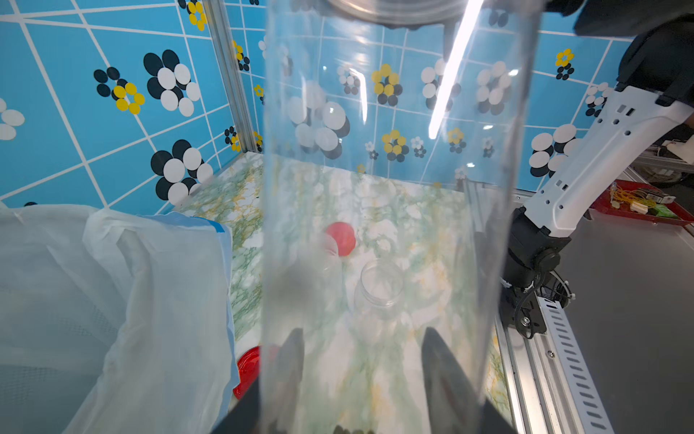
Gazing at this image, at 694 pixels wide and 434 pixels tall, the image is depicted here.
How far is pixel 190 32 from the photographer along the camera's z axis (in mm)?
561

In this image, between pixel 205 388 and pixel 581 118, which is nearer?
pixel 205 388

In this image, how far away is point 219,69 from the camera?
2.151ft

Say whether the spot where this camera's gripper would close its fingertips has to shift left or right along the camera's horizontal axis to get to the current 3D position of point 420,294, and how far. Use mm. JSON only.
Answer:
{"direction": "right", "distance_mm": 100}

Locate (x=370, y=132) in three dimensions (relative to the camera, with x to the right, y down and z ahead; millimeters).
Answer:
(30, -165, 598)

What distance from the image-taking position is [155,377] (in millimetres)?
141

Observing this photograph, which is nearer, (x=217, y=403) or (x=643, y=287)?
(x=217, y=403)

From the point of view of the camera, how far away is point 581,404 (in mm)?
332

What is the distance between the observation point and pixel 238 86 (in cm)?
70.1

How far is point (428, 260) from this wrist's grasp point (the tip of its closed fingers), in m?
0.372

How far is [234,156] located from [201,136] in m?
0.139

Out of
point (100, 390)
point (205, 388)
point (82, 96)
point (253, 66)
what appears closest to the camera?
point (100, 390)

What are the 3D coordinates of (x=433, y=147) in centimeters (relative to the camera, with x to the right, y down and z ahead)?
(18.7, -13.3, 60.4)

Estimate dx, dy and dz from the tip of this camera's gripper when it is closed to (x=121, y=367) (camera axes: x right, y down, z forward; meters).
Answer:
(-0.122, 0.028, 0.030)

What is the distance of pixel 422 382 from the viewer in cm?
29.8

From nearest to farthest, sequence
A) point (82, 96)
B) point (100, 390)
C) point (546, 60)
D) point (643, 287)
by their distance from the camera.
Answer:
1. point (100, 390)
2. point (82, 96)
3. point (643, 287)
4. point (546, 60)

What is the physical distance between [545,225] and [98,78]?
76.6 cm

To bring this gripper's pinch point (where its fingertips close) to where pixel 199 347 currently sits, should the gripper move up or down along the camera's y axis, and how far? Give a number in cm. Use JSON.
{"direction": "down", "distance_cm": 4.8}

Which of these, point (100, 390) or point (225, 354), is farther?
point (225, 354)

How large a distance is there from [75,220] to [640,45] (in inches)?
23.00

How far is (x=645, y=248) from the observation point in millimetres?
539

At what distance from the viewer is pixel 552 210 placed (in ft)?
1.139

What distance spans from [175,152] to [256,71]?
0.964 feet

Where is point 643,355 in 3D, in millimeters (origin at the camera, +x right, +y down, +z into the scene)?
(444, 223, 378)

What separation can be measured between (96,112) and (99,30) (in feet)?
0.415

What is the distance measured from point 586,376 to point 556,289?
12.0cm

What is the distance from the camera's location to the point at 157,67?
50.9 cm
